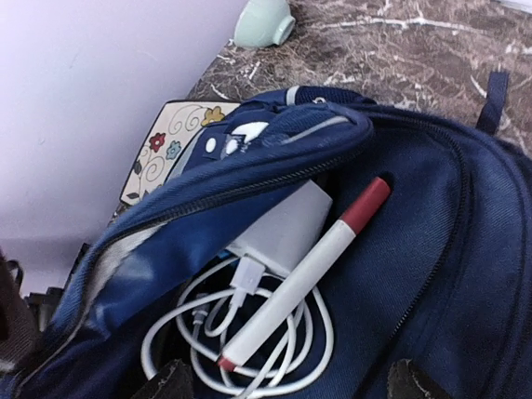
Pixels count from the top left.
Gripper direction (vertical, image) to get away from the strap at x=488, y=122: down.
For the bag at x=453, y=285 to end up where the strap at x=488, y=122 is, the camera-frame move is 6 in to the right, 5 in up and 6 in forward.
